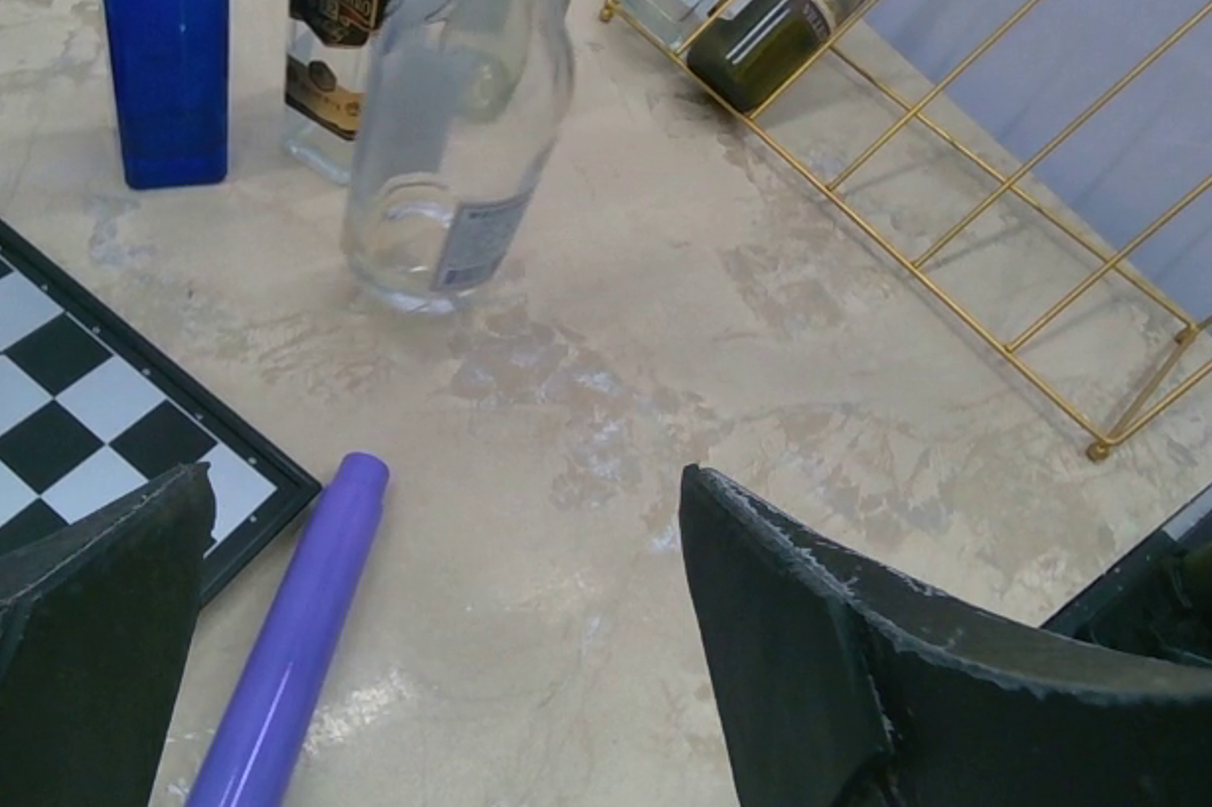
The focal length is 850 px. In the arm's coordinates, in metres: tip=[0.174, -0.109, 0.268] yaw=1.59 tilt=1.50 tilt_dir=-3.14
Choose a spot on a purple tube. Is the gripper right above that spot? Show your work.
Purple tube: pixel (271, 707)
Going straight down, the gripper lands at: (322, 775)
Gap right in the image: about -0.025 m
Gap up in the image: about 0.017 m
Image right, in the arm's axes = (cos(yaw), sin(yaw)) = (cos(1.59), sin(1.59)) = (-0.019, 1.000)
Image up, in the arm's axes = (-sin(yaw), cos(yaw)) = (-1.000, -0.019)
Move = gap right * image right + gap up * image up = -0.025 * (-0.019, 1.000) + 0.017 * (-1.000, -0.019) = (-0.017, -0.025) m
Target = tip + move = (0.174, -0.109) + (-0.017, -0.025) = (0.157, -0.134) m
Distance to move = sqrt((-0.017)^2 + (-0.025)^2) = 0.030 m
Lined up (within 0.02 m)? 0.030 >= 0.02, so no
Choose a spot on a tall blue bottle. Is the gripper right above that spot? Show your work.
Tall blue bottle: pixel (149, 46)
Going straight down, the gripper lands at: (322, 775)
Gap right in the image: about -0.133 m
Gap up in the image: about 0.312 m
Image right, in the arm's axes = (cos(yaw), sin(yaw)) = (cos(1.59), sin(1.59)) = (-0.019, 1.000)
Image up, in the arm's axes = (-sin(yaw), cos(yaw)) = (-1.000, -0.019)
Move = gap right * image right + gap up * image up = -0.133 * (-0.019, 1.000) + 0.312 * (-1.000, -0.019) = (-0.309, -0.139) m
Target = tip + move = (0.174, -0.109) + (-0.309, -0.139) = (-0.135, -0.248) m
Distance to move = sqrt((-0.309)^2 + (-0.139)^2) = 0.339 m
Lined up (within 0.02 m)? 0.339 >= 0.02, so no
